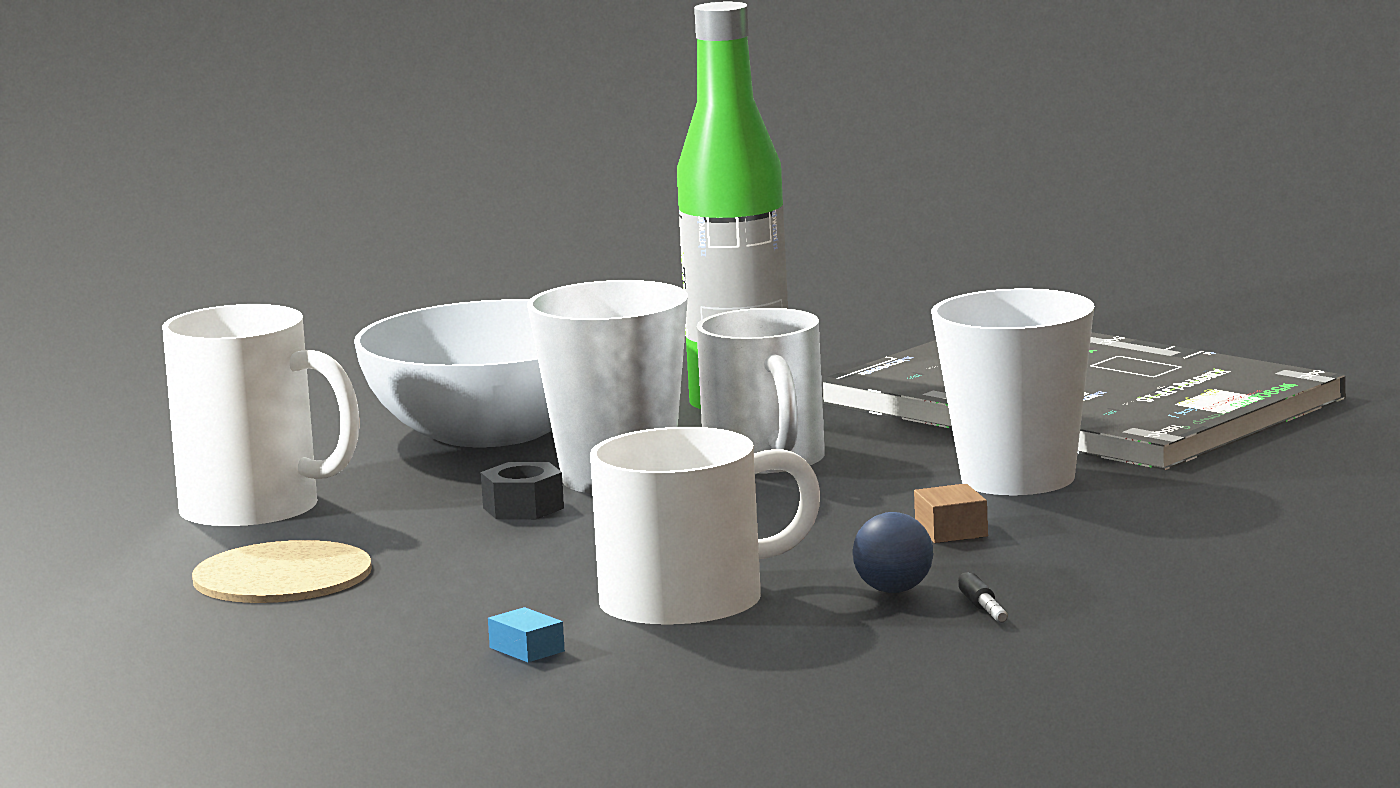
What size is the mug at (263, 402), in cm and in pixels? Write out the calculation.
True span: about 12.4 cm
Opposite edges: (254, 304), (274, 521)
Apparent span = sqrt((274 - 254)^2 + (521 - 304)^2) = 218 px
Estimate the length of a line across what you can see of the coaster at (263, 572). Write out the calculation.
True span: about 9.0 cm
Opposite edges: (193, 577), (370, 565)
Apparent span = sqrt((370 - 193)^2 + (577 - 565)^2) = 177 px
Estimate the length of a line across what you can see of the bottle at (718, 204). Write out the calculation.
True span: about 5.9 cm
Opposite edges: (679, 206), (782, 201)
Apparent span = sqrt((782 - 679)^2 + (206 - 201)^2) = 103 px
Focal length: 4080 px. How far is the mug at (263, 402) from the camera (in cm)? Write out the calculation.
Distance from the camera = focal length * true span / apparent span = 4080 * 12.4 / 218 = 232.1 cm
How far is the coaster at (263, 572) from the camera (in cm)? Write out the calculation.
Distance from the camera = focal length * true span / apparent span = 4080 * 9.0 / 177 = 207.5 cm
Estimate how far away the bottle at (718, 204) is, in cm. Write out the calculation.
Distance from the camera = focal length * true span / apparent span = 4080 * 5.9 / 103 = 233.7 cm
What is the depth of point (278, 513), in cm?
218.4
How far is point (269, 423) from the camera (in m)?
2.17
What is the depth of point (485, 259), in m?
2.75
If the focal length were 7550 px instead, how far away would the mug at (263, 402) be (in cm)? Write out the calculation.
Distance from the camera = focal length * true span / apparent span = 7550 * 12.4 / 218 = 429.4 cm
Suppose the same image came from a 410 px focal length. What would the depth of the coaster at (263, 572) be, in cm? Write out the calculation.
Distance from the camera = focal length * true span / apparent span = 410 * 9.0 / 177 = 20.8 cm
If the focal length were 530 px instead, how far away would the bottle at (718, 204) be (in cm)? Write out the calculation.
Distance from the camera = focal length * true span / apparent span = 530 * 5.9 / 103 = 30.4 cm
